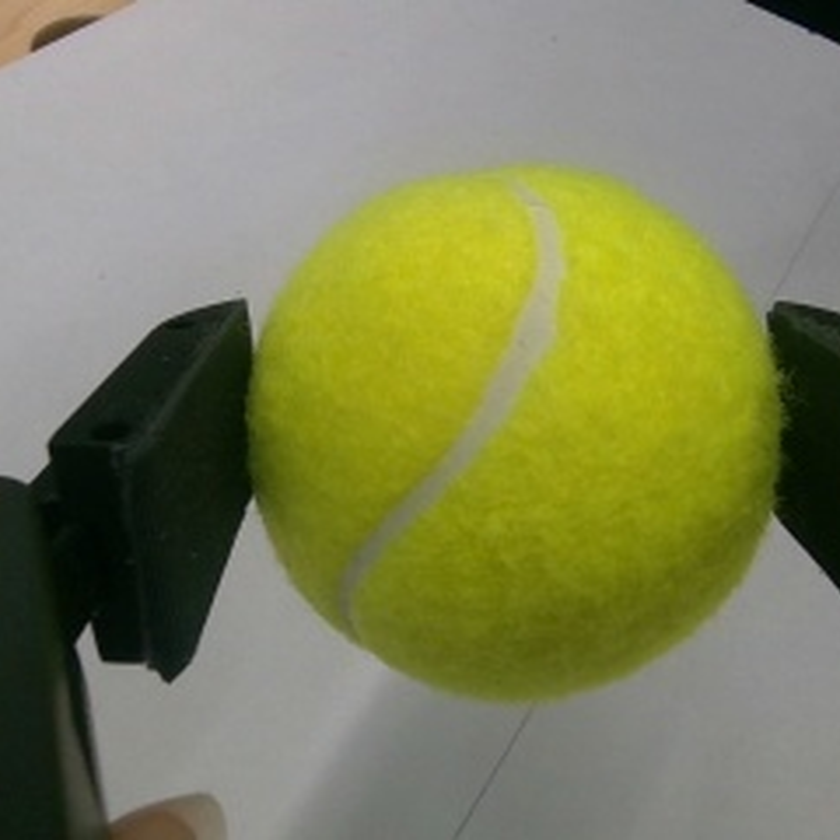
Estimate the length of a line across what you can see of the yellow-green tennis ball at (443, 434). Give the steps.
Physical span ≈ 5.8 cm
Endpoints: (253, 434), (778, 434)
Span in pixels = 778 - 253 = 525 px
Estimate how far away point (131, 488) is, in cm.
7.3
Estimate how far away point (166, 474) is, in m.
0.078
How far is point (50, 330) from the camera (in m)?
0.236
